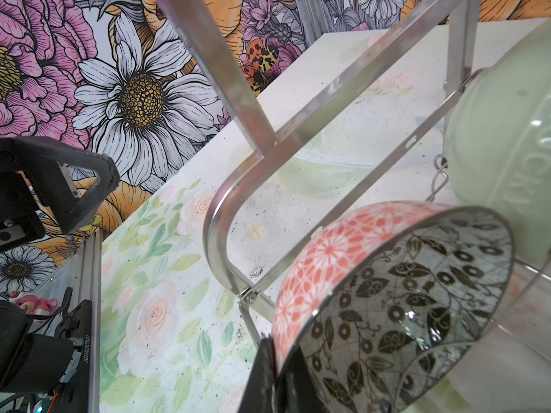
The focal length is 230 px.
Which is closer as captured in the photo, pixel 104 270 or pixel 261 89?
pixel 104 270

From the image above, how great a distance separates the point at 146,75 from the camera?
49.7 cm

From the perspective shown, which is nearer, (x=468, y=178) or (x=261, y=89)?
(x=468, y=178)

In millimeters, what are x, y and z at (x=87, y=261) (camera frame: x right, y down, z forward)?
(-404, 112, 501)

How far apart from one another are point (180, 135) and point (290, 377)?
599mm

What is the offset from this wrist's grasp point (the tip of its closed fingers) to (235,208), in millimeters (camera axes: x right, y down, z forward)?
(-22, -54, 35)

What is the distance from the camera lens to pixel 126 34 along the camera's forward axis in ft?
1.503

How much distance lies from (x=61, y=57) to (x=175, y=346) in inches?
19.71

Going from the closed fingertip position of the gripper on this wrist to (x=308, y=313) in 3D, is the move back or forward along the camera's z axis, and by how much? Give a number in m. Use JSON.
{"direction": "back", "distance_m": 0.021}

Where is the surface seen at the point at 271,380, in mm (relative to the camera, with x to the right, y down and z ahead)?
(-1, 49, 67)

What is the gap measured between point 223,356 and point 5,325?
25.1 cm

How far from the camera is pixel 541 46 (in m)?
0.090

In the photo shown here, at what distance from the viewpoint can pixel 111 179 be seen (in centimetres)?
14.6

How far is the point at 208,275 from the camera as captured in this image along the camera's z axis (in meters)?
0.311

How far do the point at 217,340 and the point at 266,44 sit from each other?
619 millimetres

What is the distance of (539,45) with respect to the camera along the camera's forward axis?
0.091 metres

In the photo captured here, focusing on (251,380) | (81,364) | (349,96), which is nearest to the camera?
(251,380)

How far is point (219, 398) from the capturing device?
0.212 meters

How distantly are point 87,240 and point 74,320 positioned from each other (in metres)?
0.238

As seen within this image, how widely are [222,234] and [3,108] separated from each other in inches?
21.70

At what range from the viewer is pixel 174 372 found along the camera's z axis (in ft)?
0.823

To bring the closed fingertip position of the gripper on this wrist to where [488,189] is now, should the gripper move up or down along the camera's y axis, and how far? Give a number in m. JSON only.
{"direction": "up", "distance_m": 0.062}

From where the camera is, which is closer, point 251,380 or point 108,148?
point 251,380

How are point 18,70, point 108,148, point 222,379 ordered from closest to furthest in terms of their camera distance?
point 222,379 < point 18,70 < point 108,148

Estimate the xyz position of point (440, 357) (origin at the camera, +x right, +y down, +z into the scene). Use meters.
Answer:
(0.096, 0.082, 0.128)

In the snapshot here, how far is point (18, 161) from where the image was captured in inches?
6.37

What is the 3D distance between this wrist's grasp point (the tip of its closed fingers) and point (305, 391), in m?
0.031
